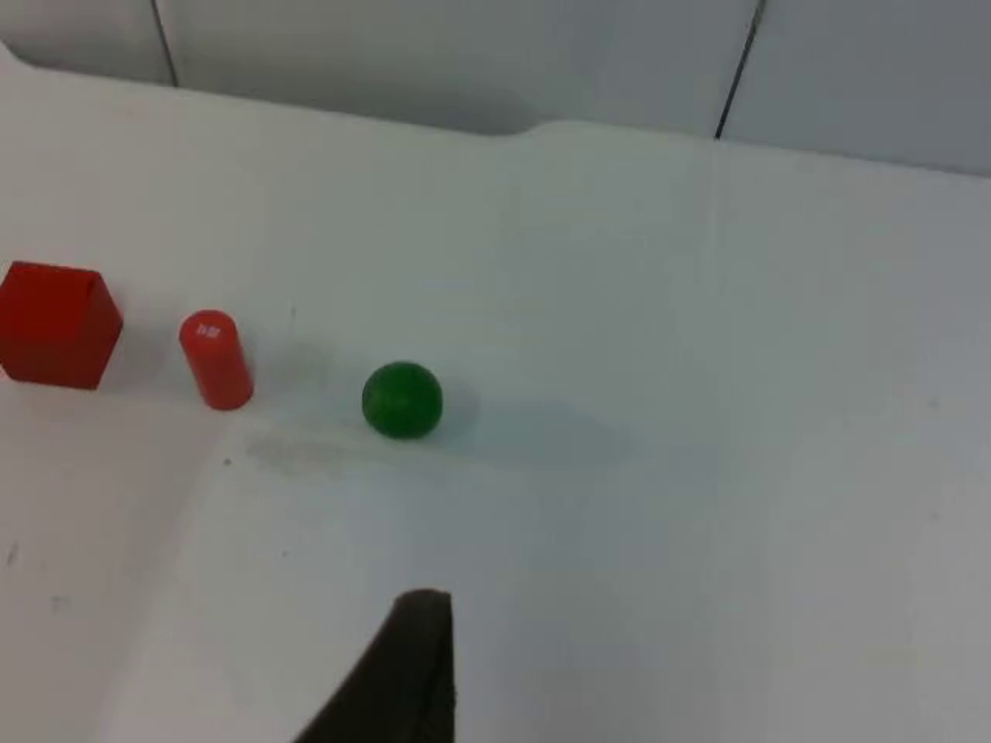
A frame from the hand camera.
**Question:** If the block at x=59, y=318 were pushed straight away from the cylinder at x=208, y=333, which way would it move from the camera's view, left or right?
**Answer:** left

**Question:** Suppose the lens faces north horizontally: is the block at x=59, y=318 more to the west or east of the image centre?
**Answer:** west

